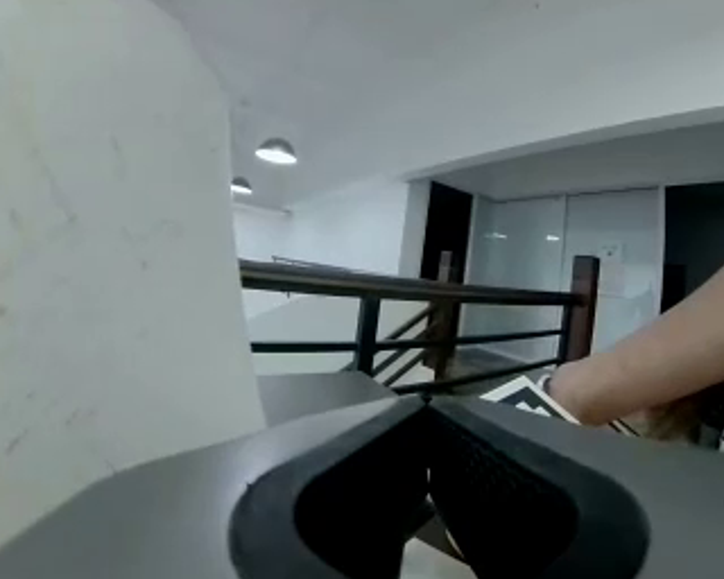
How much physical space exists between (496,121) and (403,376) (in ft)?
8.08

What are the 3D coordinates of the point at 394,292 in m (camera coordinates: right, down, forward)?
(0.105, 0.012, 1.116)

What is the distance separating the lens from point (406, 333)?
10.177 ft

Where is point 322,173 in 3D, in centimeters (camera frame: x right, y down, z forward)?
(-67.4, -184.3, 531.8)

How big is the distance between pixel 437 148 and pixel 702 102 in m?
2.32

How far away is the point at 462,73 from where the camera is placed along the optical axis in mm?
2816

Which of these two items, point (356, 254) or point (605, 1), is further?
point (356, 254)

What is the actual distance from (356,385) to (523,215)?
441.0 centimetres

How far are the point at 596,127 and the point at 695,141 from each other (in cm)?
190.5

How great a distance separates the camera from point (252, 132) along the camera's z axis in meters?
5.58

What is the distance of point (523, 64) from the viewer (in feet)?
7.29

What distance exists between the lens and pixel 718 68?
1.02 metres

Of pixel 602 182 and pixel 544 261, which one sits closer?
pixel 602 182

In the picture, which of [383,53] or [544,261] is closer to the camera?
[383,53]

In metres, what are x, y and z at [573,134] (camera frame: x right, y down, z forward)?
(1.443, -1.055, 1.905)

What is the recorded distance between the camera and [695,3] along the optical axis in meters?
1.03

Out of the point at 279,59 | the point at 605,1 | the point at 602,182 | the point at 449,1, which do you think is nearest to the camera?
the point at 605,1

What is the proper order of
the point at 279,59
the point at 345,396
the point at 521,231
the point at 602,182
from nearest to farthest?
the point at 345,396 → the point at 602,182 → the point at 279,59 → the point at 521,231

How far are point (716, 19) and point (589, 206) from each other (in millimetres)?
2803

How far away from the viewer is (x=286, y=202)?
21.820ft

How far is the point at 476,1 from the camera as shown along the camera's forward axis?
7.596 ft

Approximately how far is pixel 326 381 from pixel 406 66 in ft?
13.17

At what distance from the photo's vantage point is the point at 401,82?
366.2 cm
